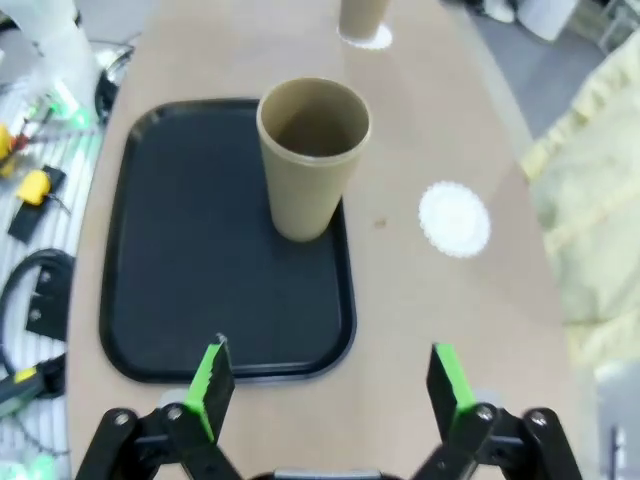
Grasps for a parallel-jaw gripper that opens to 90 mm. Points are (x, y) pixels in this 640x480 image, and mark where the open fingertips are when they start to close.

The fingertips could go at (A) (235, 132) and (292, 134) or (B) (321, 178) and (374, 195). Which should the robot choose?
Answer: A

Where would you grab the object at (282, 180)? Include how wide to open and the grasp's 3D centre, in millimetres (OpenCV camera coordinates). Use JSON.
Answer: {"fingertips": [[251, 159], [367, 170]], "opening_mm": 90, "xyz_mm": [-9, -68, 273]}

